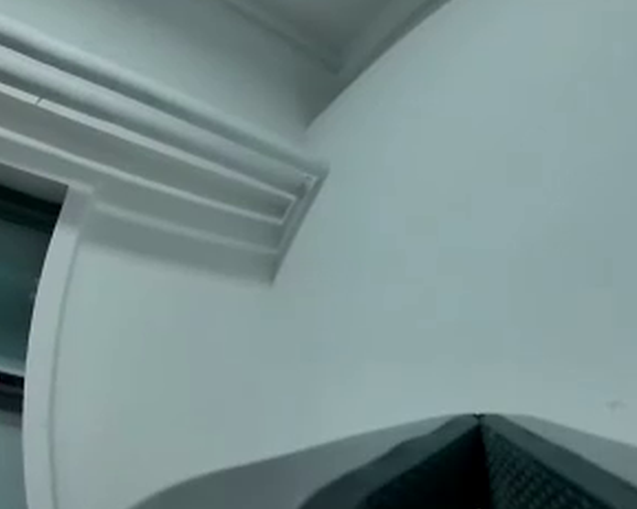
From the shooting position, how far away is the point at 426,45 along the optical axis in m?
1.112

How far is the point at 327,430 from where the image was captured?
104.2 cm

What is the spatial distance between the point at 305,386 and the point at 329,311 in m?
0.296

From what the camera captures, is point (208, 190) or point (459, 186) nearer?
point (459, 186)

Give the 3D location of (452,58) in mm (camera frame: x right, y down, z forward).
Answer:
(385, -655, 939)

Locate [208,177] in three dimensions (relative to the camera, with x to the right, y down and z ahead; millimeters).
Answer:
(-519, -347, 1640)

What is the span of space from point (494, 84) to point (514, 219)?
41.9cm

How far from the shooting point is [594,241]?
16.83 inches

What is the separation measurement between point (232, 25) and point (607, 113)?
202.6cm

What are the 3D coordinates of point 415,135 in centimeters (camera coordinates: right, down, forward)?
(28.3, -38.0, 99.5)

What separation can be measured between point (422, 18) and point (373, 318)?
1.666m

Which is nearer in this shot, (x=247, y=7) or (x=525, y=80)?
(x=525, y=80)

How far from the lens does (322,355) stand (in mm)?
1154

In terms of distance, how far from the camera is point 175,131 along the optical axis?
4.382 ft

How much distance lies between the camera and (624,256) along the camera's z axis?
0.373m

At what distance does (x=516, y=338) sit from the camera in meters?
0.531

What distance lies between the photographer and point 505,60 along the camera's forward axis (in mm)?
724

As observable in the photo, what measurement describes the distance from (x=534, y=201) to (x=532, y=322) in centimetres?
25.1

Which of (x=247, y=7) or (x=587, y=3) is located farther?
(x=247, y=7)

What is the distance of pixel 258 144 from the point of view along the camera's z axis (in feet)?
4.408

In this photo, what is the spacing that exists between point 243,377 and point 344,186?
94.8 centimetres

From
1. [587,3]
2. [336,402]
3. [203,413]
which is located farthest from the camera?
[203,413]

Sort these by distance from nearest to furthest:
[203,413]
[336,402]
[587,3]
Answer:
[587,3] < [336,402] < [203,413]
